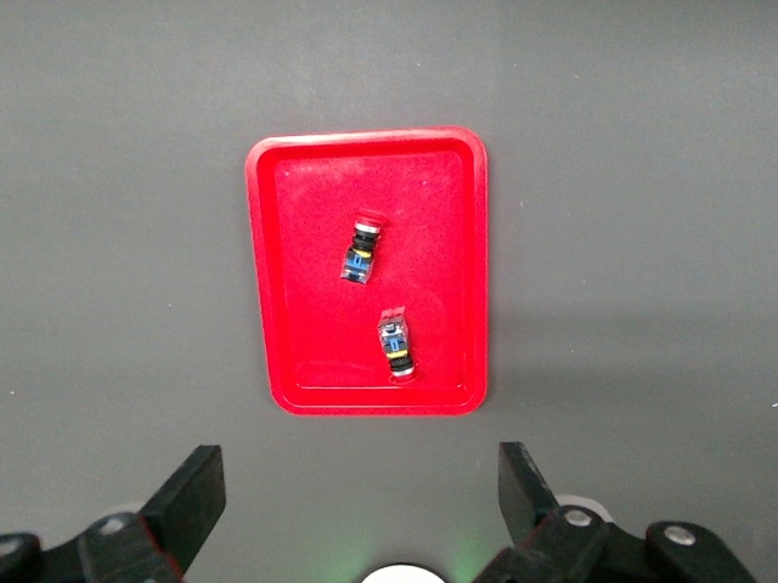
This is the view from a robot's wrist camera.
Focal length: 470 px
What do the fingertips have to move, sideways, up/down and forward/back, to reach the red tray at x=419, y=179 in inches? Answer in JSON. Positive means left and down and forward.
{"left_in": -1.6, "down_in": -6.4, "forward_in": 15.2}

